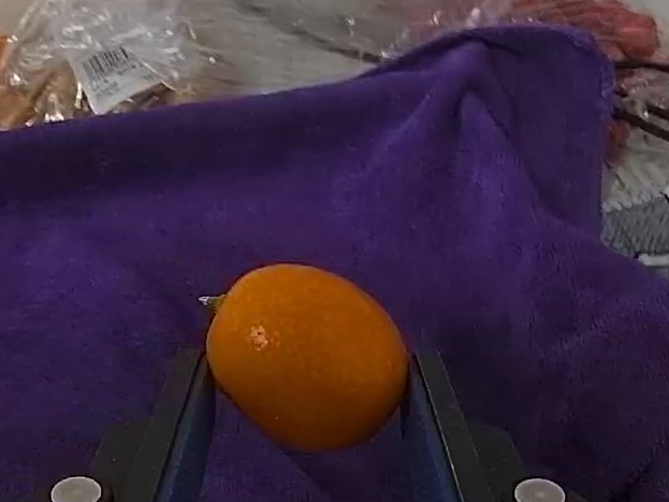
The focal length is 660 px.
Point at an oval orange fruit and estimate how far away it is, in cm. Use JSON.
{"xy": [309, 352], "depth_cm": 10.2}
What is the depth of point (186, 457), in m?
0.088
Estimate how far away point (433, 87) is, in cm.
22.4
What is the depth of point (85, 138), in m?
0.233
